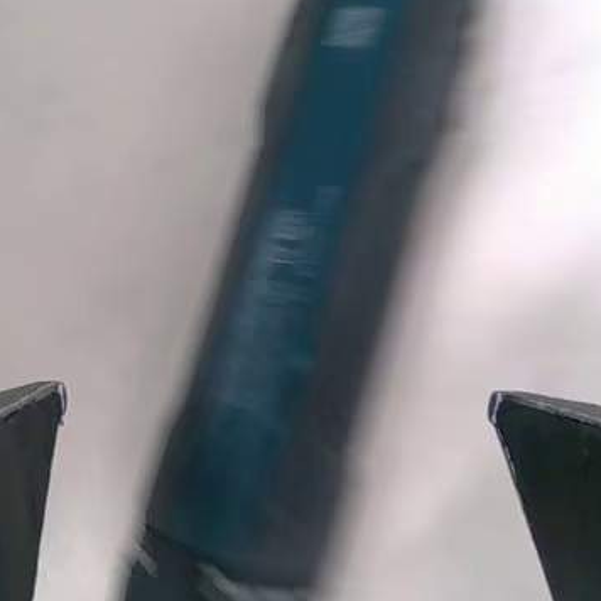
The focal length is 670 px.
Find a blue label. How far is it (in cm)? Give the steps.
Position in the image: (267, 350)
Edge pixels: (257, 229), (339, 252)
Size in pixels = sqrt((339 - 257)^2 + (252 - 229)^2) = 85 px
Real size ≈ 1.5 cm
Distance from the camera = focal length * real size / size in pixels = 670 * 1.5 / 85 = 11.8 cm
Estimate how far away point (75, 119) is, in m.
0.163
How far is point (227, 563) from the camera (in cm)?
10.6
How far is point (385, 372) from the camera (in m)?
0.148
